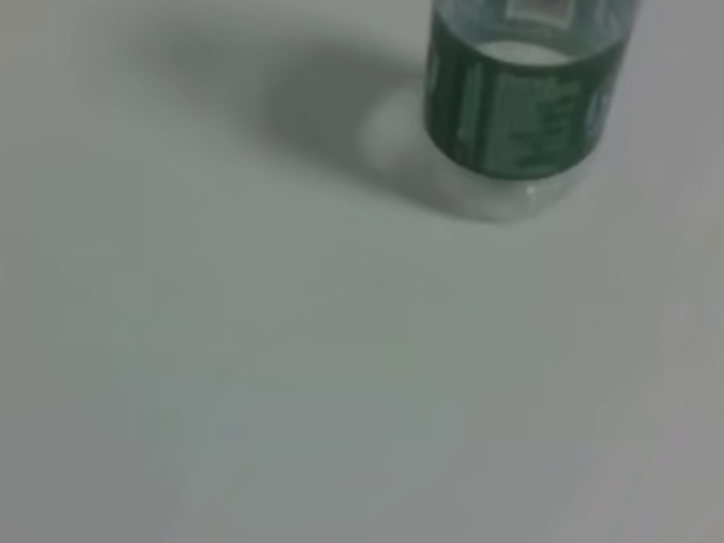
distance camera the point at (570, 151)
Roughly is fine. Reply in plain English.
I'd estimate 40 cm.
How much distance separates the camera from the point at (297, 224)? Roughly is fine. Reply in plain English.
Roughly 42 cm.
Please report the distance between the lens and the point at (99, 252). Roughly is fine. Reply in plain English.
Somewhere near 41 cm.
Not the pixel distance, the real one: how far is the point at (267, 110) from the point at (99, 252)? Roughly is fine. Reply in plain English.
I'd say 8 cm.
